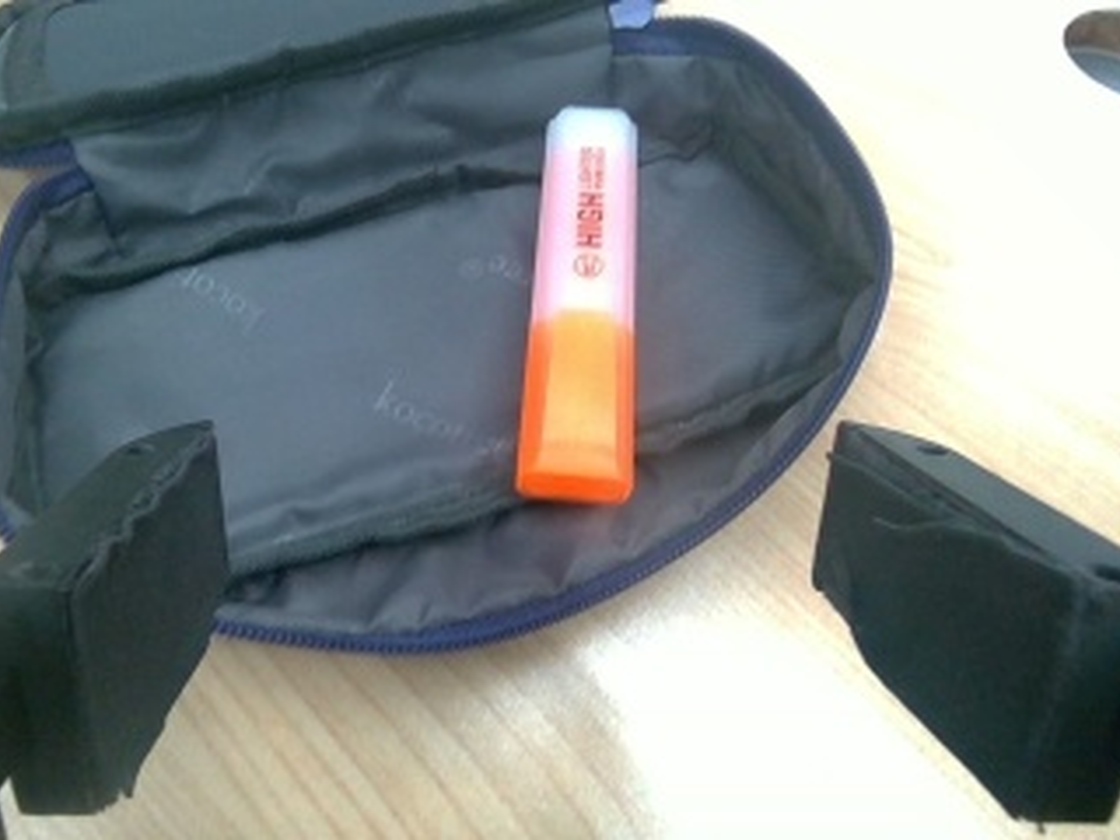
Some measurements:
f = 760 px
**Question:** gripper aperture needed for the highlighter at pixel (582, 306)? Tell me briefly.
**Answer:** The estimated width of the highlighter at pixel (582, 306) is 2.3 cm.

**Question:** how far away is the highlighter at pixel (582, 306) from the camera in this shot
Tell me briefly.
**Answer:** The camera sees the highlighter at pixel (582, 306) at a depth of 17.6 cm.

